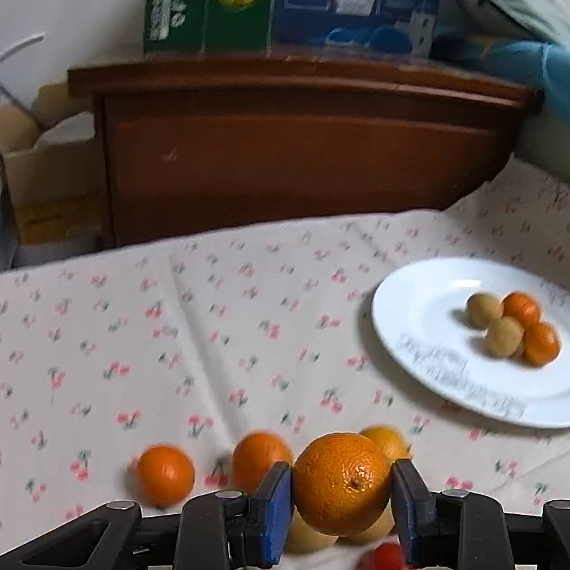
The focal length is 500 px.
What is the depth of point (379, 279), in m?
0.42
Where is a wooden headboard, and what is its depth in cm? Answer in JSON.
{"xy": [210, 141], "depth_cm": 43.2}
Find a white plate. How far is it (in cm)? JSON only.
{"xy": [417, 309], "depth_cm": 37.9}
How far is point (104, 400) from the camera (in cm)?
27.4
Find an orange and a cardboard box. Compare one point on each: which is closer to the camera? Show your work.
Orange: pixel (339, 474), depth ~ 13.7 cm
Cardboard box: pixel (54, 183), depth ~ 50.7 cm
Compare the depths: 13.7 < 50.7
Answer: orange
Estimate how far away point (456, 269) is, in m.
0.43
